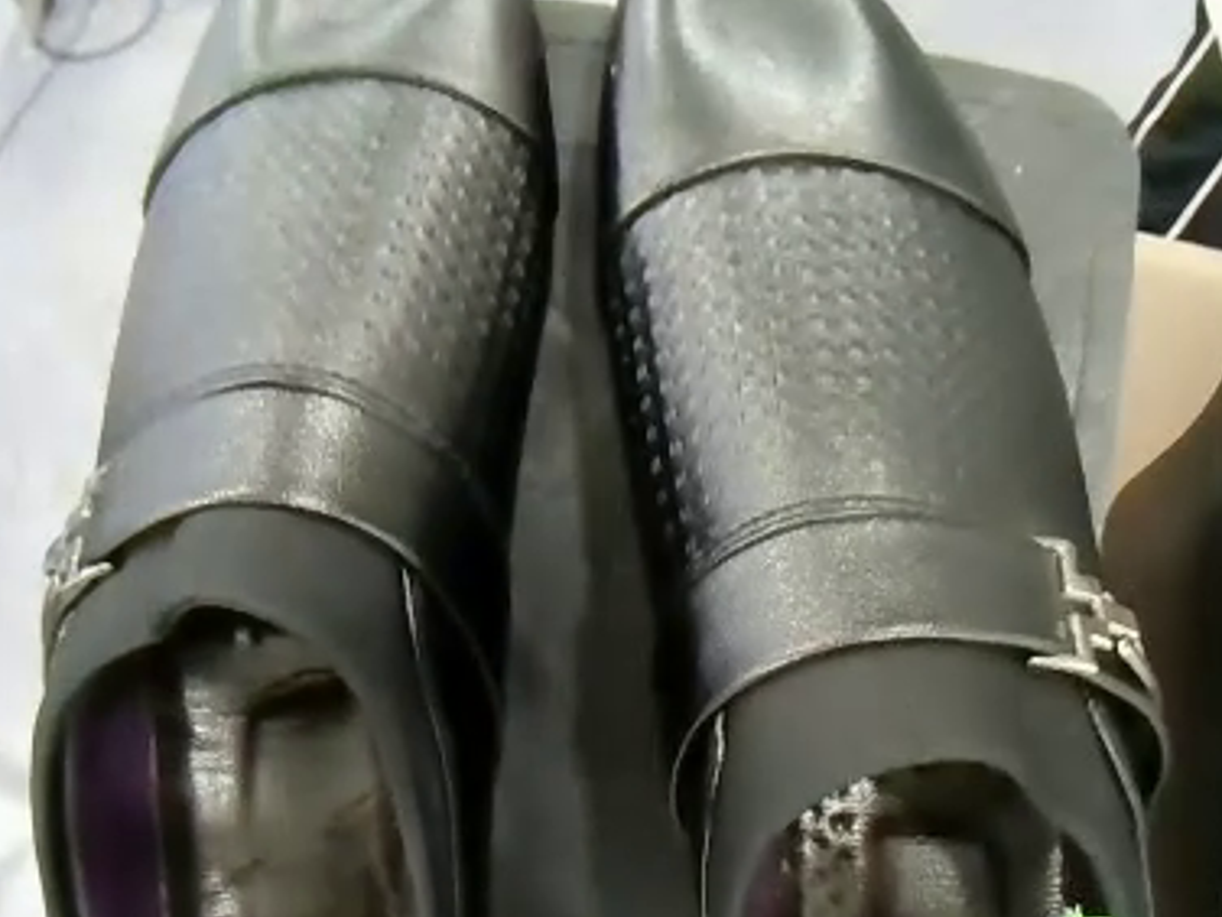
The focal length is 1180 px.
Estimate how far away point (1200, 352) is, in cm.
35.7
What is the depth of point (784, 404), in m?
0.181
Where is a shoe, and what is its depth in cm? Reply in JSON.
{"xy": [901, 687], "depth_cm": 15.6}
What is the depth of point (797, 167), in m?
0.196
